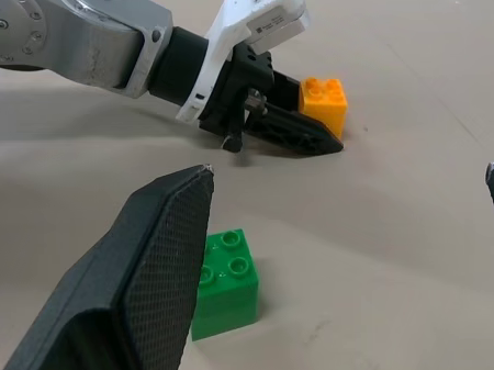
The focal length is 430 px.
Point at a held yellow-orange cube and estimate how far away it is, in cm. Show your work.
Location: (324, 104)
Edge pixels: (299, 106), (346, 110)
Span in pixels = sqrt((346 - 299)^2 + (110 - 106)^2) = 47 px
Real span ≈ 3.5 cm
Depth = focal length * real span / span in pixels = 430 * 3.5 / 47 = 32.0 cm
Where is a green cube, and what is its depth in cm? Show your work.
Location: (225, 281)
Edge pixels: (223, 331), (229, 229)
Span in pixels = sqrt((229 - 223)^2 + (331 - 229)^2) = 102 px
Real span ≈ 4.8 cm
Depth = focal length * real span / span in pixels = 430 * 4.8 / 102 = 20.2 cm
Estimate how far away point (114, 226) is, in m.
0.069
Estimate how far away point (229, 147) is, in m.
0.282
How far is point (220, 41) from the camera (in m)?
0.259
